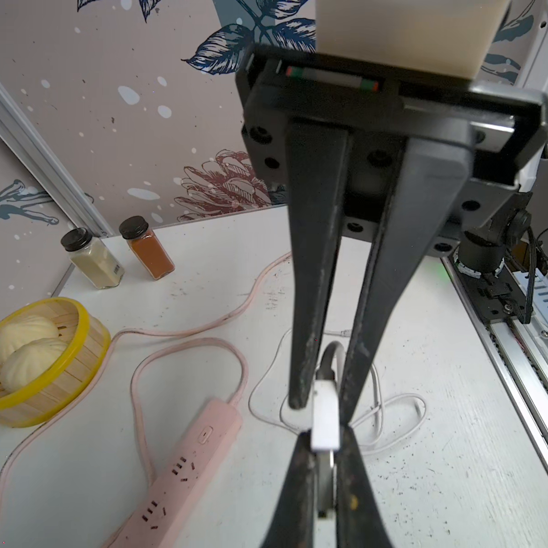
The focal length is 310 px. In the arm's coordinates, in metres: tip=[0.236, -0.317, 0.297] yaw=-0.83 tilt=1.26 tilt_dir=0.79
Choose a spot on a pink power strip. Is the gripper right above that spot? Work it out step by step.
Pink power strip: at (155, 524)
Spot straight below the gripper: (319, 442)
Gap right in the picture ~ -0.209 m
Gap up in the picture ~ 0.016 m, after correcting for the viewing angle (in raw pixels, the point is below the landing spot)
Picture right, in the arm's axes = (cos(yaw), sin(yaw)) = (cos(-0.83), sin(-0.83)) = (0.675, -0.738)
Picture up, in the arm's axes = (-sin(yaw), cos(yaw)) = (0.738, 0.675)
Move = gap right * picture right + gap up * picture up = -0.209 * (0.675, -0.738) + 0.016 * (0.738, 0.675) = (-0.129, 0.165) m
New position = tip + move = (0.236, -0.317) + (-0.129, 0.165) = (0.107, -0.152) m
Distance to move = sqrt((-0.129)**2 + 0.165**2) = 0.209 m
Lined up (within 0.02 m)? 0.209 >= 0.02, so no
